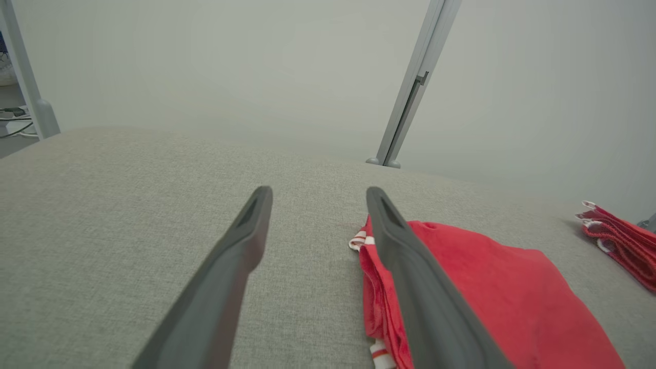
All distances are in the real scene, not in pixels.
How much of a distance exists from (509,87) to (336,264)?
2.332 ft

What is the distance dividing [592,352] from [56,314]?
391 millimetres

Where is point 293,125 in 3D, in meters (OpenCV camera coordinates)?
(-0.098, -0.147, 0.720)

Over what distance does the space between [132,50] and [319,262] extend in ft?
2.443

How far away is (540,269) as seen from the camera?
0.209 metres

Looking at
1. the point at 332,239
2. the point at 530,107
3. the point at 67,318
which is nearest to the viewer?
the point at 67,318

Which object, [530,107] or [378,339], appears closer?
[378,339]

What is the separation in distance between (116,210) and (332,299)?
0.757ft

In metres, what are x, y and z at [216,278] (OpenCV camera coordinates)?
(-0.028, 0.026, 0.063)

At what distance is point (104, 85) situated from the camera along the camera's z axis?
2.203 feet

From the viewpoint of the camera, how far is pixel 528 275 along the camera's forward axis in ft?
0.658

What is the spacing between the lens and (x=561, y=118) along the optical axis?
693 millimetres

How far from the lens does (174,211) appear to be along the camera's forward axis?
257 millimetres

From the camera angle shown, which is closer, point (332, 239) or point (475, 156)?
point (332, 239)

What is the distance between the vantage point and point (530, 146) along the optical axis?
0.741 m

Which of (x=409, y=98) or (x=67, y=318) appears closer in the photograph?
(x=67, y=318)

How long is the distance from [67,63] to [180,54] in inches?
13.27

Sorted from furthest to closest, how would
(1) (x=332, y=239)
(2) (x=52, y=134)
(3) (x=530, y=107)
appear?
(2) (x=52, y=134)
(3) (x=530, y=107)
(1) (x=332, y=239)

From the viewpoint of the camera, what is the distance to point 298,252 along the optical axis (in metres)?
0.242

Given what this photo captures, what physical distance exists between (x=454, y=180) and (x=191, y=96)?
2.253 feet

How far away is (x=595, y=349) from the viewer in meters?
0.175

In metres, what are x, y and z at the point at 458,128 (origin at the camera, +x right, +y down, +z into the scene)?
(0.379, -0.139, 0.721)

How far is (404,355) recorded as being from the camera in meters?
0.153
